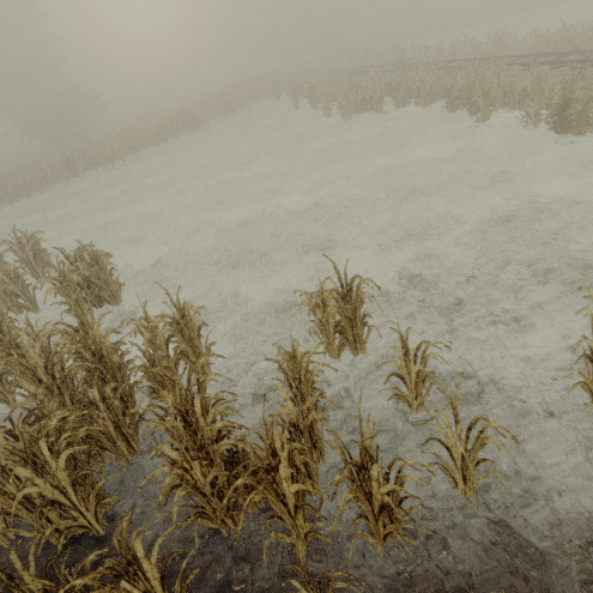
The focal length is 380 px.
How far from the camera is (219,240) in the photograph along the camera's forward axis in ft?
38.5

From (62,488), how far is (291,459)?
2.62 metres

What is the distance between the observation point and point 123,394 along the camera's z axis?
5.98m

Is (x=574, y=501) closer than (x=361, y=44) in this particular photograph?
Yes

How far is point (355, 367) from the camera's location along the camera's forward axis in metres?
6.07

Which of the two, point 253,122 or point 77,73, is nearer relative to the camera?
point 253,122

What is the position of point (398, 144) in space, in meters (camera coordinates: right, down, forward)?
(4.15, -6.27, 15.43)

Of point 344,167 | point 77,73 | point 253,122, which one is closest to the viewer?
point 344,167

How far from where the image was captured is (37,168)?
25.5m

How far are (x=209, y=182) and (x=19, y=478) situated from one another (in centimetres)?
1515

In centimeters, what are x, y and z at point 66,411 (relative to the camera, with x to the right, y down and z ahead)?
(-279, 138, 467)

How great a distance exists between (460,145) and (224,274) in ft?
32.4

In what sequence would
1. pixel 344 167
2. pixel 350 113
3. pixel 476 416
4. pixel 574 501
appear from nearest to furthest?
pixel 574 501 → pixel 476 416 → pixel 344 167 → pixel 350 113

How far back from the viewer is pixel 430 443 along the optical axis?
15.6 ft

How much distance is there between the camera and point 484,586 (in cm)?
356

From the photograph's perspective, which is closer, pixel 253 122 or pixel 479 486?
pixel 479 486

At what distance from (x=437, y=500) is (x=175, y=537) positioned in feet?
9.71

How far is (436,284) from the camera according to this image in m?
7.33

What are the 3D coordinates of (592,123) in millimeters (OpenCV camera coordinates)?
(8408, -4944, 10819)

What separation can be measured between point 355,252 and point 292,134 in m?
14.9

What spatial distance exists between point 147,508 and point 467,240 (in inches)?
300

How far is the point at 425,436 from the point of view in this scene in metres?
4.85

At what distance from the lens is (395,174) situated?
12.8 meters
